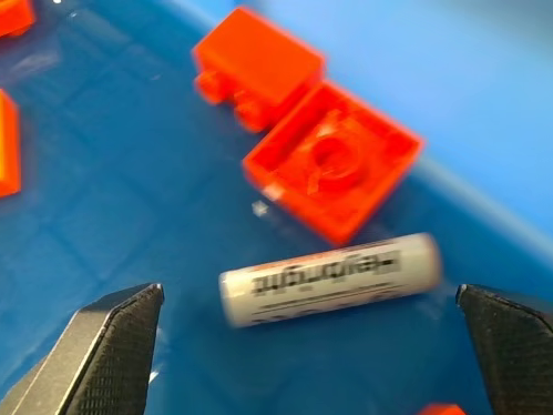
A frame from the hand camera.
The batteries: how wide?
1.4 centimetres.

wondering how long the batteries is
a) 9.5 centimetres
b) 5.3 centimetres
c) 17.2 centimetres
b

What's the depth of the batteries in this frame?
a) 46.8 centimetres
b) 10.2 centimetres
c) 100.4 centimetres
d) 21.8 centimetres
b

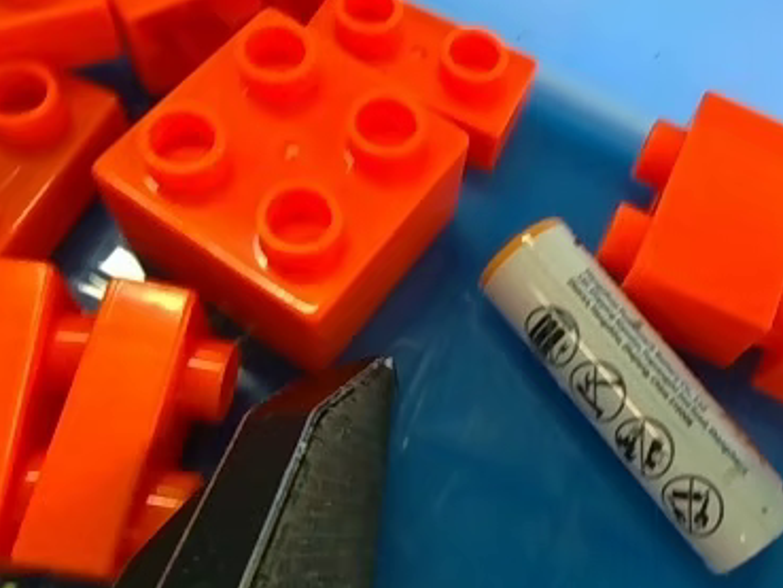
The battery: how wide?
1.3 centimetres.

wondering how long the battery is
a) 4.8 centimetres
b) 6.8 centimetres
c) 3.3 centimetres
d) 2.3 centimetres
a

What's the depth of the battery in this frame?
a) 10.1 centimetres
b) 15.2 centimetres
a

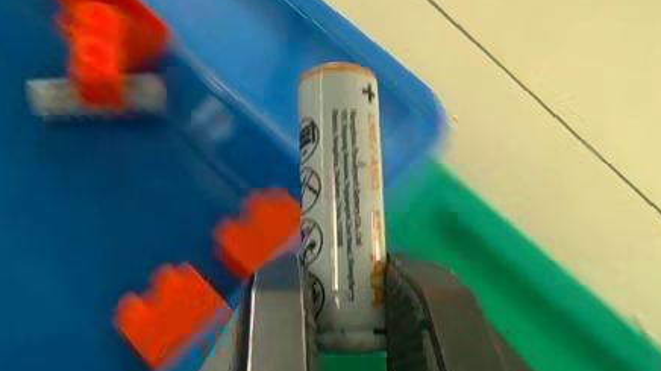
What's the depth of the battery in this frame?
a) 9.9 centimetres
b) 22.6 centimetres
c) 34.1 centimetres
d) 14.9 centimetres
a

